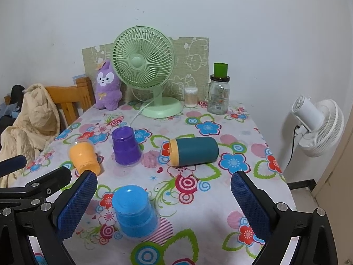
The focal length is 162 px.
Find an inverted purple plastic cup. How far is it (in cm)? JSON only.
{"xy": [125, 145], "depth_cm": 35.5}
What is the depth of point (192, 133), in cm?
48.8
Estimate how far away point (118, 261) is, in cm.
17.9
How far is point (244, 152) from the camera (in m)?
0.39
